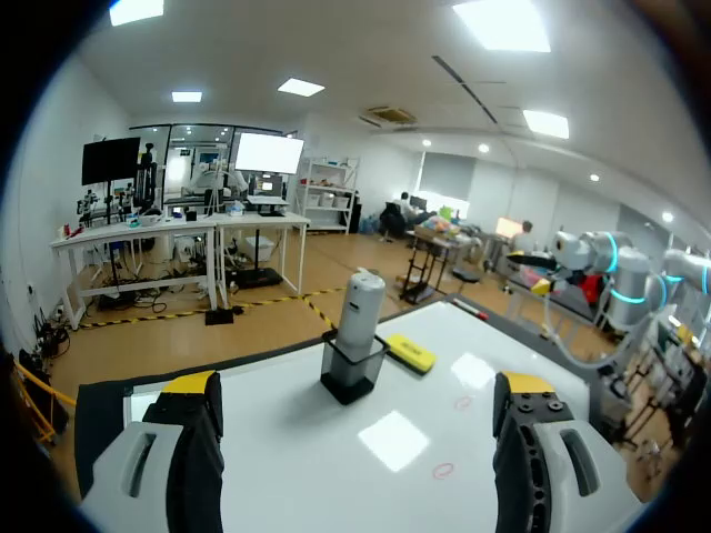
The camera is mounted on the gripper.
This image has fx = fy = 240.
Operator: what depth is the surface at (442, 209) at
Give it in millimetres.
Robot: 2360 mm
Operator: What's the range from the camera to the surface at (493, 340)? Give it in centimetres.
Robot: 57.7 cm
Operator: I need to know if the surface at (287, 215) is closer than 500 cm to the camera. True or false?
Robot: true
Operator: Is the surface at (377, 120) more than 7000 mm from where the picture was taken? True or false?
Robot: false
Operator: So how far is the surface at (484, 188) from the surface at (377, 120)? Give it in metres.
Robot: 2.619 m
